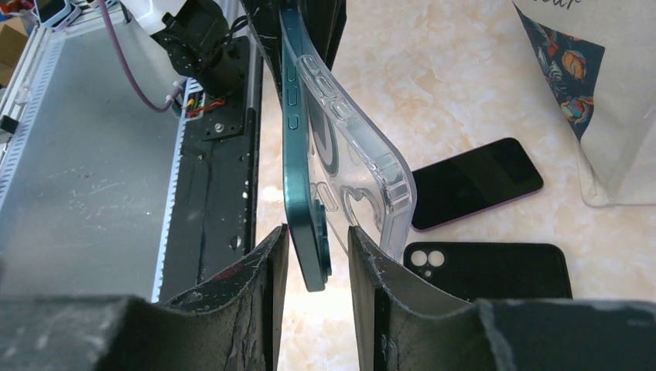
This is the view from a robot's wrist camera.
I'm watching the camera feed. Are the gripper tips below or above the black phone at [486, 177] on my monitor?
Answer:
below
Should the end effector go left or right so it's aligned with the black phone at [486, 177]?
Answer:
right
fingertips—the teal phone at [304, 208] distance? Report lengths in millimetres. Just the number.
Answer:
48
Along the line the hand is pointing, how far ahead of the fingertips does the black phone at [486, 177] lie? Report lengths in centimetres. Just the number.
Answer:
16.5
